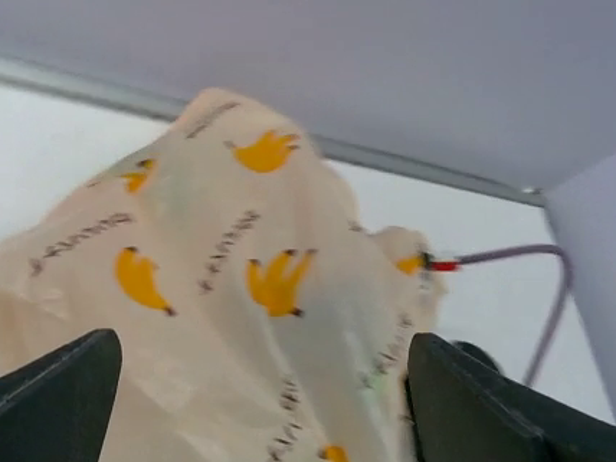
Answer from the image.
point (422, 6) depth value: 52.6 centimeters
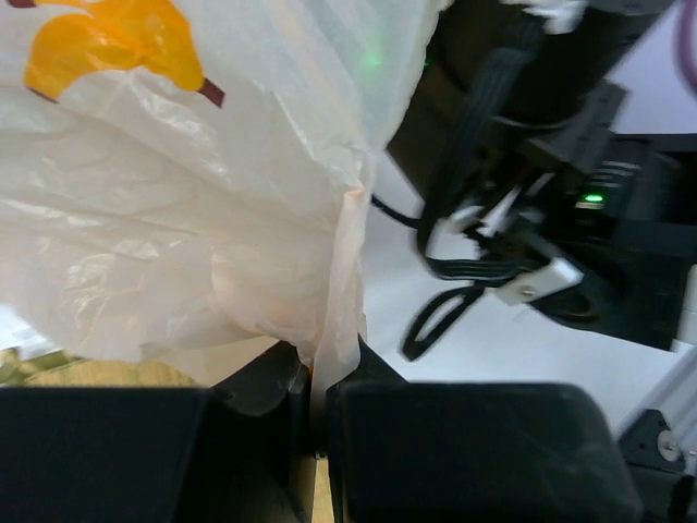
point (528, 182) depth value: 17.4 centimeters
